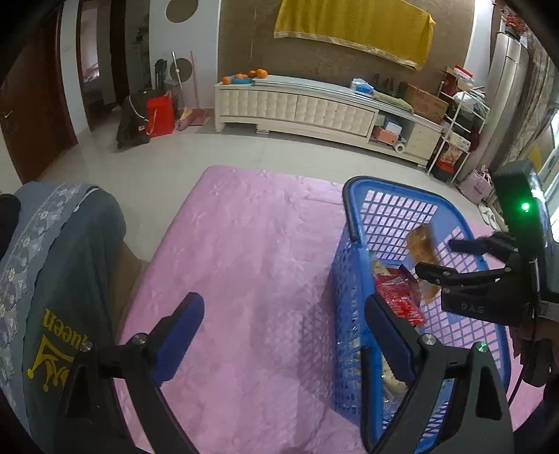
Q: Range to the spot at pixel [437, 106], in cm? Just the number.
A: 109.3
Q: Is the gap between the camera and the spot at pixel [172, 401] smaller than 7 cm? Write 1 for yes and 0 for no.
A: 0
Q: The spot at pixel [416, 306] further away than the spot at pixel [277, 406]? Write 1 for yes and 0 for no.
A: 1
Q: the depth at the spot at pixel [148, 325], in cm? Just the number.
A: 20.6
